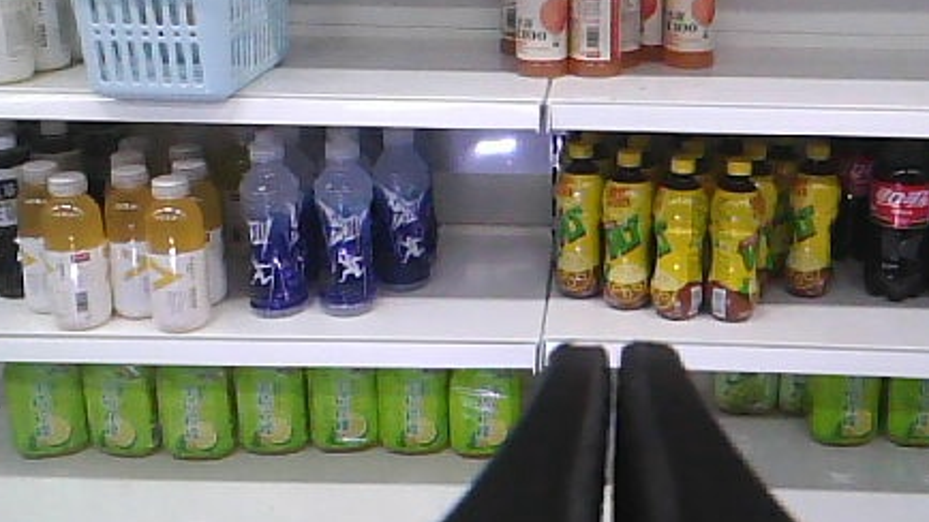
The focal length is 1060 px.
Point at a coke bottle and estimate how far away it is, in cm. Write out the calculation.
Pixel: (900, 200)
Edges: (871, 218), (926, 223)
Size in pixels = √((926 − 871)² + (223 − 218)²) = 55 px
Physical size ≈ 5.9 cm
Depth = focal length × physical size / size in pixels = 1060 × 5.9 / 55 = 113.7 cm
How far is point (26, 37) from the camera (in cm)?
119.9
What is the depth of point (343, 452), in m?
1.290
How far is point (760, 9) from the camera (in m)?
1.301
